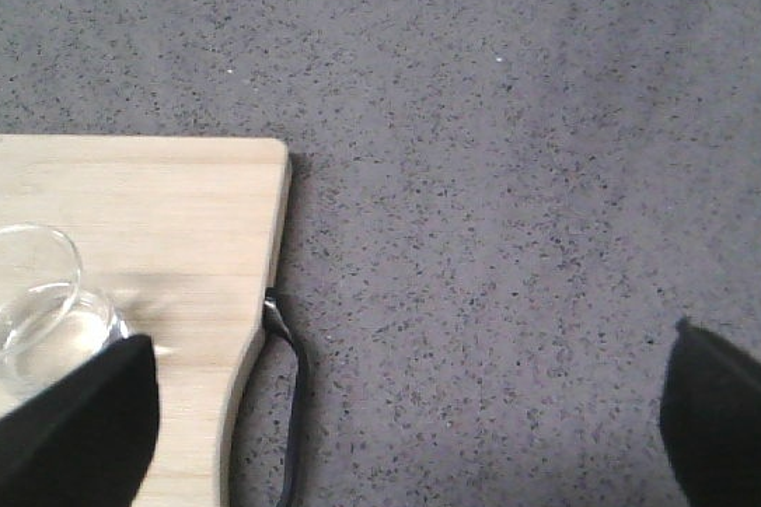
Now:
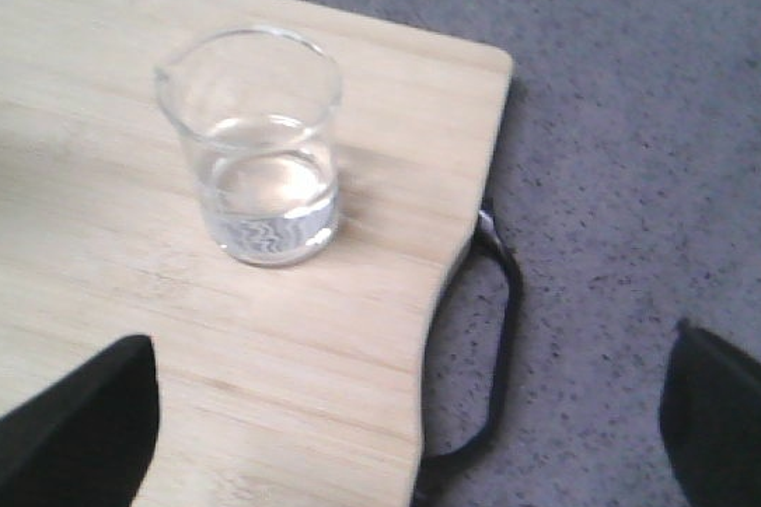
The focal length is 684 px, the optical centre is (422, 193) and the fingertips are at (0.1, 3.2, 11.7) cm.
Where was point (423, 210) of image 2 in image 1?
[212, 319]
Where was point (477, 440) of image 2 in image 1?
out of view
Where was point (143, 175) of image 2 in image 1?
out of view
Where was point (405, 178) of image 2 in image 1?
[194, 292]
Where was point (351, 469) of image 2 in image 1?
out of view
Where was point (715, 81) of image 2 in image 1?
[476, 114]
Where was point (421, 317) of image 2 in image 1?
[215, 422]
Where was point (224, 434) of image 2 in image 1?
out of view
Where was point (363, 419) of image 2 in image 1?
out of view
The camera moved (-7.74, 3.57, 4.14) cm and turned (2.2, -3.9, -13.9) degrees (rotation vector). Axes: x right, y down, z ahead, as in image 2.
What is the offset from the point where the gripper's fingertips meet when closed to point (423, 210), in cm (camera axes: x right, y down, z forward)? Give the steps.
Match in image 1: (212, 319)
Lens distortion: small
Corrected for the turn = (212, 319) rotated by (-2.2, 3.9, 13.9) degrees = (234, 295)
Disparity in x = 234 − 423 = -189 px
Pixels from centre = 234 − 422 = -188 px
Depth = (focal length × move right − pixels from centre × move ahead) ÷ disparity = (684 × (-7.74) − (-188) × 4.14) ÷ (-189) = (-5294.16 − (-778.32)) ÷ (-189) = -4515.84 ÷ (-189) = 23.9 cm
Right of the camera = (x − centre x) × depth ÷ focal length = (423 − 422) × 23.9 ÷ 684 = 0.0 cm
Down from the camera = (y − centre y) × depth ÷ focal length = (210 − 193) × 23.9 ÷ 684 = 0.6 cm
From the fingertips = (right, down, depth) − fingertips = (0.0, 0.6, 23.9) − (0.1, 3.2, 11.7) = (-0.1, -2.6, 12.2) cm
Between the fingers? no
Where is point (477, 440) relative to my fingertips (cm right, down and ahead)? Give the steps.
Match in image 1: out of view, so can't triangulate
Depth ≈ 20.0 cm
Right of the camera = (x − centre x) × depth ÷ focal length = (477 − 422) × 20.0 ÷ 684 = 1.6 cm
Down from the camera = (y − centre y) × depth ÷ focal length = (440 − 193) × 20.0 ÷ 684 = 7.2 cm
From the fingertips = (right, down, depth) − fingertips = (1.6, 7.2, 20.0) − (0.1, 3.2, 11.7) = (1.5, 4.0, 8.3) cm
Between the fingers? no
